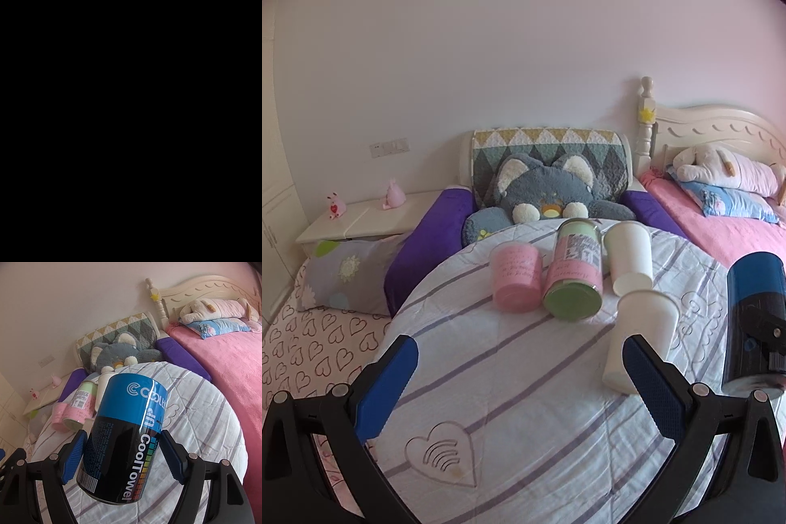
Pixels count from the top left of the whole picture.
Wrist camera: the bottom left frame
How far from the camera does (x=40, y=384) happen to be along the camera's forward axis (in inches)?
53.04

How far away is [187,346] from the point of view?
713 millimetres

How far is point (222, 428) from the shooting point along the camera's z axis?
6.70 inches

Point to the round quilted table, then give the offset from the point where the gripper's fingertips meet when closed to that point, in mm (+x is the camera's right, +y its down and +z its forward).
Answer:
(201, 423), offset (139, 10, 71)

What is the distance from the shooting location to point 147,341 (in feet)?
2.955

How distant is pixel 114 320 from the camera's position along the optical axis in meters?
0.992

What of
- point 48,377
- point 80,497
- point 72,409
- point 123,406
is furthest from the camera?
point 48,377

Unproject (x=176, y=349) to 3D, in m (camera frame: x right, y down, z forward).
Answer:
(0.283, -0.268, 0.691)

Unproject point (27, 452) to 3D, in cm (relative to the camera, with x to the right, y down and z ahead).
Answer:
(-111.7, 63.5, 87.9)

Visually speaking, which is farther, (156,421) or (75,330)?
(75,330)

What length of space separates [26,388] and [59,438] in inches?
67.58

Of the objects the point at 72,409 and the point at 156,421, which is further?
the point at 72,409

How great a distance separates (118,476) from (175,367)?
33.3 centimetres

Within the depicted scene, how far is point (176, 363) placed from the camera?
597 millimetres

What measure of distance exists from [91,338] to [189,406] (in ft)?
3.215

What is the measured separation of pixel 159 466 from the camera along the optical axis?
171 millimetres

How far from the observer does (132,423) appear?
8.9cm

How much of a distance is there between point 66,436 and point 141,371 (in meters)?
0.293
